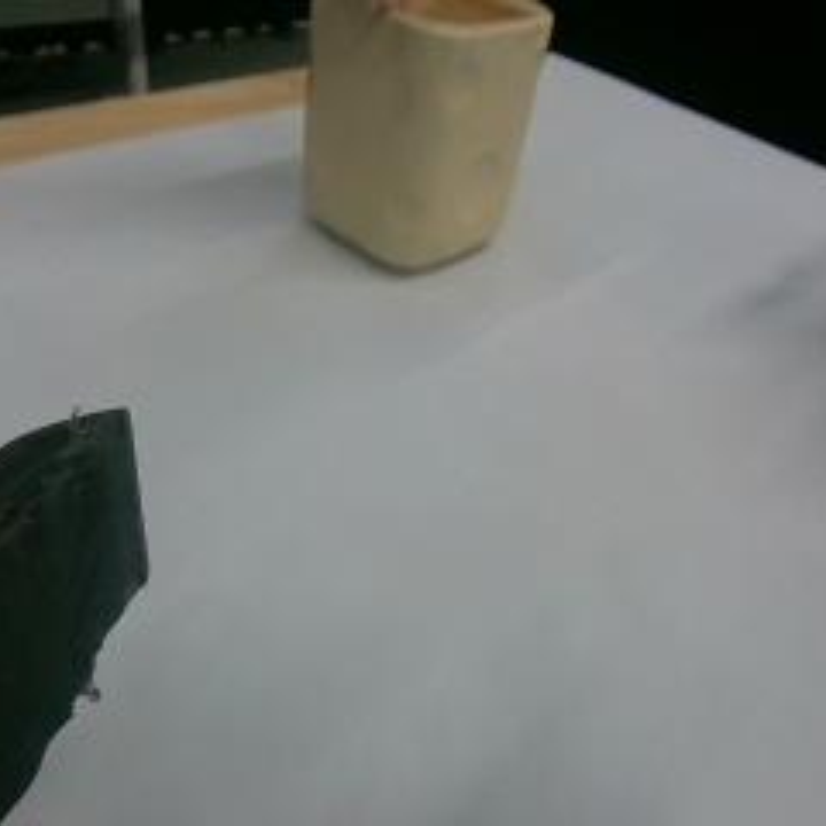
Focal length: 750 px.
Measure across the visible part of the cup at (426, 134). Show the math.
Physical size ~ 9.9 cm
Edges: (304, 128), (524, 140)
Size in the image = sqrt((524 - 304)**2 + (140 - 128)**2) = 220 px
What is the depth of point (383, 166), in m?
0.314
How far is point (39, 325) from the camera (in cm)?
28.1
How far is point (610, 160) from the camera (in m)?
0.499
